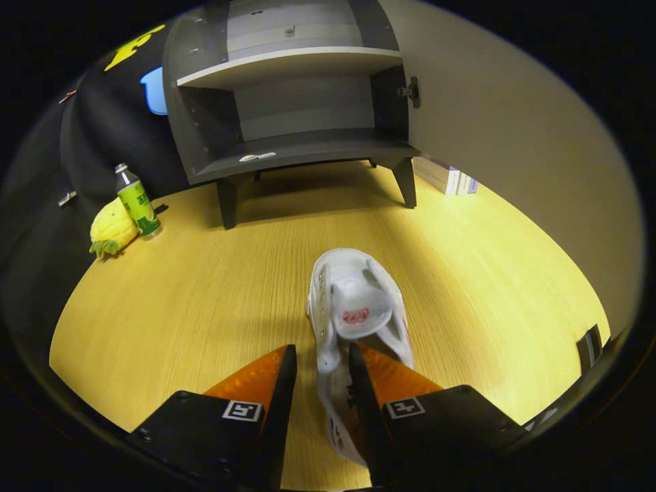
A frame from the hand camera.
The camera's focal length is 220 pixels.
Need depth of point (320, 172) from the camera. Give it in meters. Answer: 0.564 m
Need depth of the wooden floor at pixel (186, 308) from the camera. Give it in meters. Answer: 0.230 m
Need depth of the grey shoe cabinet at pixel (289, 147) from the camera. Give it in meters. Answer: 0.314 m
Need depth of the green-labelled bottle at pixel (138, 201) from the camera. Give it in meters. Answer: 0.337 m
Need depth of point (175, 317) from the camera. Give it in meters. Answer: 0.218 m
